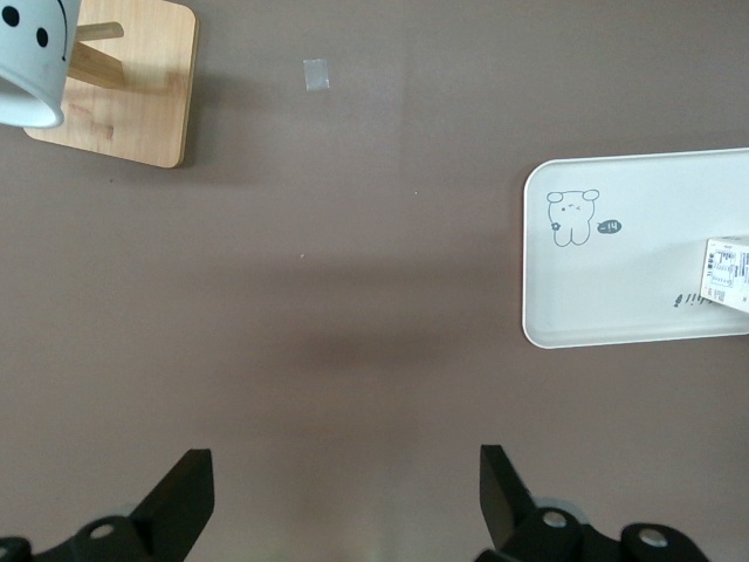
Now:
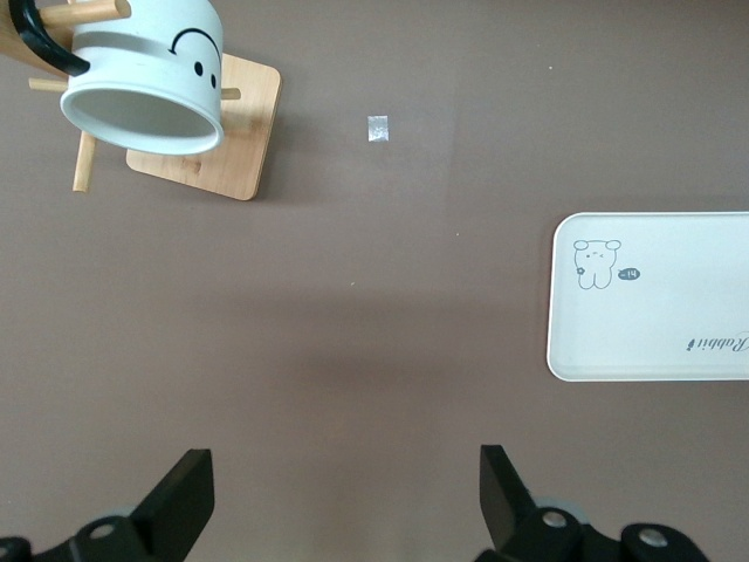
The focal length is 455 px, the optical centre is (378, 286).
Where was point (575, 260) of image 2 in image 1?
[549, 215]
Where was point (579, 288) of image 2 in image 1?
[555, 246]
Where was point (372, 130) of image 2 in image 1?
[310, 77]
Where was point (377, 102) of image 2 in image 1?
[312, 43]
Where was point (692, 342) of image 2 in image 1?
[679, 298]
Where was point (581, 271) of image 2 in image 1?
[556, 226]
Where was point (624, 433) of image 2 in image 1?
[609, 400]
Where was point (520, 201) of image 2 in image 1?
[484, 151]
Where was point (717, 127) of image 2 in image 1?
[705, 51]
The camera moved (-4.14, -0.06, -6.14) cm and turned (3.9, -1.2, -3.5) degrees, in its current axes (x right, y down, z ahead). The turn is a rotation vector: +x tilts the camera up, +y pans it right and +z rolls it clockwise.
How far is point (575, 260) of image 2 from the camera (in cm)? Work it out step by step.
In image 1: (549, 215)
Lens distortion: small
Corrected for the turn = (549, 215) rotated by (-3.9, 1.2, 3.5) degrees = (562, 257)
Disparity in x = 562 - 575 = -13 px
Pixels from centre = 562 - 378 = 184 px
Depth = (focal length · move right - pixels from centre · move ahead) / disparity = (455 · (-4.14) - 184 · (-6.14)) / (-13) = (-1883.7 - (-1129.76)) / (-13) = -753.94 / (-13) = 58.0 cm
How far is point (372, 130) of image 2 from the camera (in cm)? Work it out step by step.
In image 1: (310, 77)
Lens distortion: small
Corrected for the turn = (310, 77) rotated by (-3.9, 1.2, 3.5) degrees = (333, 111)
Disparity in x = 333 - 372 = -39 px
Pixels from centre = 333 - 378 = -45 px
Depth = (focal length · move right - pixels from centre · move ahead) / disparity = (455 · (-4.14) - (-45) · (-6.14)) / (-39) = (-1883.7 - 276.3) / (-39) = -2160 / (-39) = 55.4 cm
